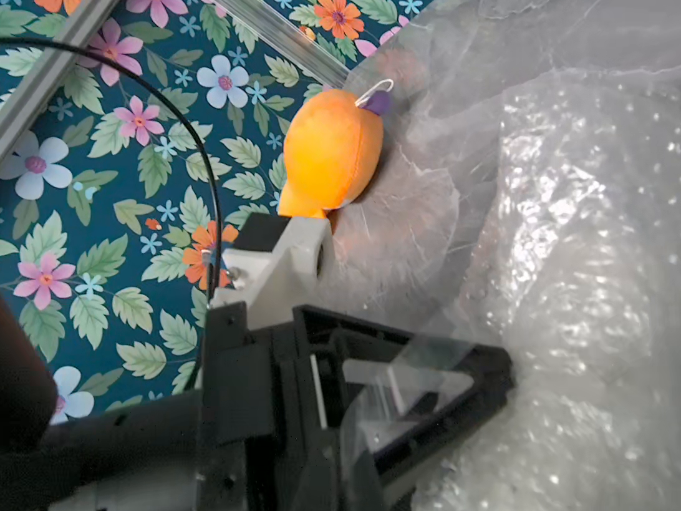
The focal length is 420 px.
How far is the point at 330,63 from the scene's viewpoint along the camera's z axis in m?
0.746

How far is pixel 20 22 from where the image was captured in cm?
52.7

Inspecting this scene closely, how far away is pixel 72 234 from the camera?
1.866ft

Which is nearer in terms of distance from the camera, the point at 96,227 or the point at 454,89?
the point at 454,89

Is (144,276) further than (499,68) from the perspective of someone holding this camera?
Yes

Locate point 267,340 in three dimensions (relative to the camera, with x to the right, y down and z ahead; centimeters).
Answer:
(-2.6, 2.7, 15.0)

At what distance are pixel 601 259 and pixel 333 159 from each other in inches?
11.14

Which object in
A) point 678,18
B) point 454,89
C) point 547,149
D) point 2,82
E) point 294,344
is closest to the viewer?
point 294,344

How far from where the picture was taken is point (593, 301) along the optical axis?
0.152 meters

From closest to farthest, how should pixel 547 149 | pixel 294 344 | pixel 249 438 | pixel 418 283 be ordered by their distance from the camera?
pixel 249 438, pixel 294 344, pixel 547 149, pixel 418 283

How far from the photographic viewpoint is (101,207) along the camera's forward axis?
587 mm

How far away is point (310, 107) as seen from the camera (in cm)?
41.8

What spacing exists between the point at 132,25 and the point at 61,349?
0.453 metres

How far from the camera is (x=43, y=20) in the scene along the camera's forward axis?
540 millimetres

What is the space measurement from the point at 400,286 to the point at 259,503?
234 millimetres

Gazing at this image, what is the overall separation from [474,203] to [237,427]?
0.231 metres

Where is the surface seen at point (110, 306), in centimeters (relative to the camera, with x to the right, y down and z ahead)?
(-32.7, 6.4, 59.3)

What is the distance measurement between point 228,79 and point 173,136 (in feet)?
0.448

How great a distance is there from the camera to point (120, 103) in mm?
597

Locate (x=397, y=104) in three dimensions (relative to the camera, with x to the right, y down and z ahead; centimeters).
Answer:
(6.8, -16.9, 48.7)

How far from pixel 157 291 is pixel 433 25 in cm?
51.5

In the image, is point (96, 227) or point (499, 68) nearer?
point (499, 68)

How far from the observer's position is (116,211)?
597mm
